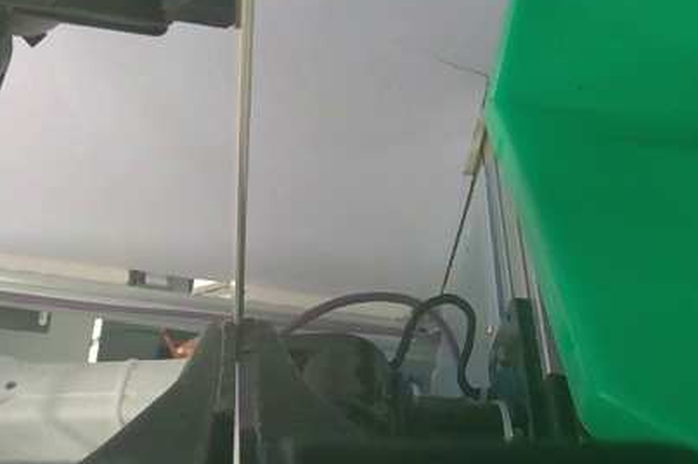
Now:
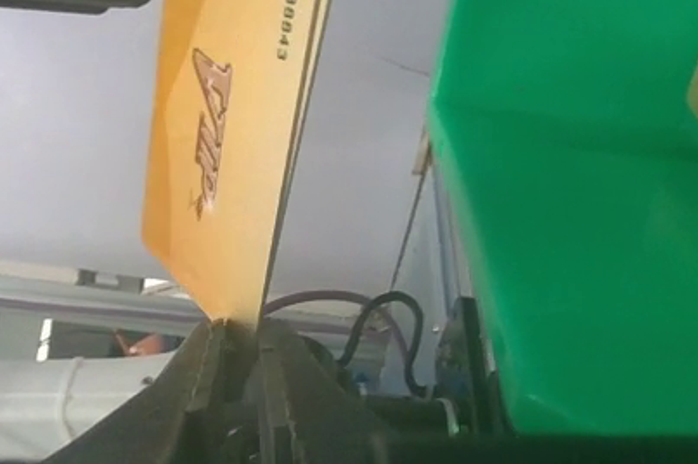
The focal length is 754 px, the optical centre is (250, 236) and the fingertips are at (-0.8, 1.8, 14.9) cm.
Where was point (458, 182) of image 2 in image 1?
[519, 181]
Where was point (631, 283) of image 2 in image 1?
out of view
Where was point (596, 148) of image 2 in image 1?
[662, 145]
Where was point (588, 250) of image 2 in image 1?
[657, 249]
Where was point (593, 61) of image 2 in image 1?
[658, 57]
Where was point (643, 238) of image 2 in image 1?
out of view
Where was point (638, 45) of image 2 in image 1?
out of view
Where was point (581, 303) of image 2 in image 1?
[651, 303]
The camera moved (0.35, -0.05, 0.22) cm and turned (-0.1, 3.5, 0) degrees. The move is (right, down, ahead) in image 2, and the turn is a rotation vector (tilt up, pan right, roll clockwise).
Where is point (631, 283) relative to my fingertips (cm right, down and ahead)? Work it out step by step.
In image 1: out of view, so can't triangulate
Depth ≈ 14.8 cm
Right of the camera = (x - centre x) · depth / focal length = (631 - 250) · 14.8 / 754 = 7.5 cm
Down from the camera = (y - centre y) · depth / focal length = (283 - 236) · 14.8 / 754 = 0.9 cm
From the fingertips = (right, down, depth) - fingertips = (7.5, 0.9, 14.8) - (-0.8, 1.8, 14.9) = (8.3, -0.9, -0.1) cm
Would the fingertips close on that exact spot? no
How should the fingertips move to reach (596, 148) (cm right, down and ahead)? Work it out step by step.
In image 1: (662, 145)
Lens distortion: small
Without the rotation = (662, 145) rotated by (0.1, -3.5, 0) degrees = (604, 146)
Parallax in x = 604 - 596 = 8 px, too small to triangulate
Depth ≈ 20.4 cm
Right of the camera = (x - centre x) · depth / focal length = (596 - 250) · 20.4 / 754 = 9.4 cm
Down from the camera = (y - centre y) · depth / focal length = (148 - 236) · 20.4 / 754 = -2.4 cm
From the fingertips = (right, down, depth) - fingertips = (9.4, -2.4, 20.4) - (-0.8, 1.8, 14.9) = (10.2, -4.2, 5.5) cm
Would the fingertips close on that exact spot? no
